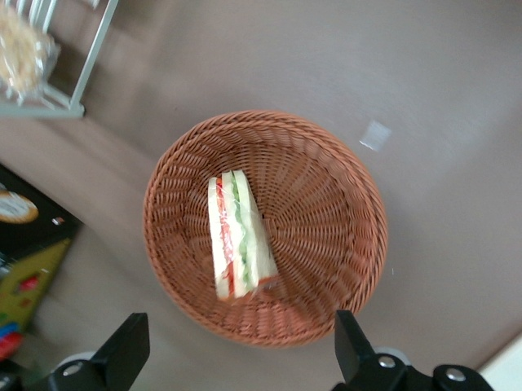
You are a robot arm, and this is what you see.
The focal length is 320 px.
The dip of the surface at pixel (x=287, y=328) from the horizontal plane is 61 degrees.
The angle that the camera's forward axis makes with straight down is 16 degrees.
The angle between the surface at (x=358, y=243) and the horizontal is 63 degrees.
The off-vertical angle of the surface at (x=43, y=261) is 3 degrees.
